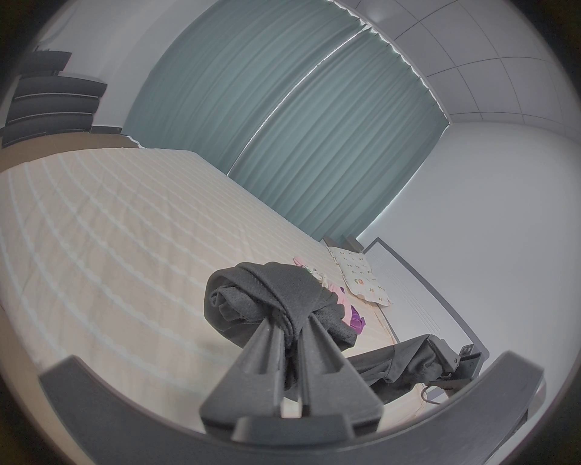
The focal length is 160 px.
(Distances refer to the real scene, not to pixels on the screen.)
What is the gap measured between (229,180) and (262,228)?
58.9 cm

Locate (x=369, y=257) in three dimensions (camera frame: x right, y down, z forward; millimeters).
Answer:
(843, 262, 1560)

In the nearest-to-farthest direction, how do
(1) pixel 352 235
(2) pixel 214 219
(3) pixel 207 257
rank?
(3) pixel 207 257 < (2) pixel 214 219 < (1) pixel 352 235

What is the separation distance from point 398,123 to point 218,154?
6.837ft

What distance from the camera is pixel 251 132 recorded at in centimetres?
140.2

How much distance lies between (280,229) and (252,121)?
3.810 ft

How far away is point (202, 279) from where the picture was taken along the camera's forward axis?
0.378 metres

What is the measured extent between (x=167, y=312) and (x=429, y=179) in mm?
2288

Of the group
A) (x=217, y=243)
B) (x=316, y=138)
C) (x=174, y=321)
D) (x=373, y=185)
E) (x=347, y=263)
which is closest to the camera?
(x=174, y=321)

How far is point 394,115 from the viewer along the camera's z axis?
1.335 metres

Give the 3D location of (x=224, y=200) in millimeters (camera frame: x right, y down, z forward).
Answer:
(-376, -185, 852)

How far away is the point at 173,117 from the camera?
124.5 cm

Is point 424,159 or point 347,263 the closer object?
point 347,263

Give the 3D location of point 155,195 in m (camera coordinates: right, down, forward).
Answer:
(-0.495, -0.138, 0.461)

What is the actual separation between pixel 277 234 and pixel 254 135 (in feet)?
3.606

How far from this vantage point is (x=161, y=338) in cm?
20.1

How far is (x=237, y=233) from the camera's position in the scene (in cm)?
68.3

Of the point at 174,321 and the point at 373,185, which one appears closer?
the point at 174,321

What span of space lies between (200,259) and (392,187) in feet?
6.937

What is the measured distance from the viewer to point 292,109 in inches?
52.12

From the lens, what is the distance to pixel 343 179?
5.462 feet

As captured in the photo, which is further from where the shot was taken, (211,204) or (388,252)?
(388,252)

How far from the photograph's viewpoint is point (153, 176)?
526 mm
